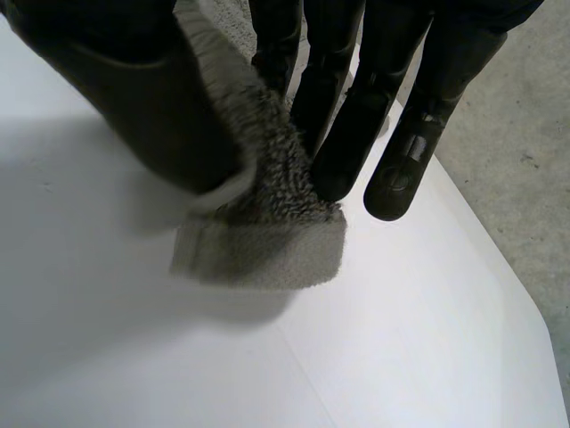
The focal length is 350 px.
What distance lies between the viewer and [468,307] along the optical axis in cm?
30.3

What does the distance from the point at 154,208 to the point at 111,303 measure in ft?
0.121

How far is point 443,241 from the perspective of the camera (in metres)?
0.349

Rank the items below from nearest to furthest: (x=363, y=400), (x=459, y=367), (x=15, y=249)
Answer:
(x=15, y=249), (x=363, y=400), (x=459, y=367)

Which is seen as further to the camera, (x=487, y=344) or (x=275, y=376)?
(x=487, y=344)

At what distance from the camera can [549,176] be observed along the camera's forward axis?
52.1cm

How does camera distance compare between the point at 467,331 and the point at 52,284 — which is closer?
the point at 52,284

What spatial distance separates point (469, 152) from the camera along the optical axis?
0.569m

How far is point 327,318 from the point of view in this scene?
16.0 cm

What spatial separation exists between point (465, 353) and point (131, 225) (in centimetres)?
24.5

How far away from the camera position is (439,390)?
0.199m

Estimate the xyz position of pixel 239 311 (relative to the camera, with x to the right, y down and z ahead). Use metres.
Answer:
(-0.016, 0.037, 0.128)

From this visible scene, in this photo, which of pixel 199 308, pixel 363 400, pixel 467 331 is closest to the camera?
pixel 199 308

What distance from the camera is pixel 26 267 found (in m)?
0.089

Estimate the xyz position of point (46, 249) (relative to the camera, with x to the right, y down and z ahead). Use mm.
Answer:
(-64, 10, 95)

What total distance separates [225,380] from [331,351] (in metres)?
0.057

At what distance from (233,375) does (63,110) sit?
0.348ft

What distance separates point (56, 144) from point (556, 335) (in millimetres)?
718

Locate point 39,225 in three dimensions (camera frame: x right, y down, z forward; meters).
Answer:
(-0.067, 0.004, 0.096)

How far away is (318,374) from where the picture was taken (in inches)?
5.51

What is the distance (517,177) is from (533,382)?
12.80 inches

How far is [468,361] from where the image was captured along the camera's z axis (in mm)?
246

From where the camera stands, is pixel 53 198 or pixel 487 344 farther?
pixel 487 344
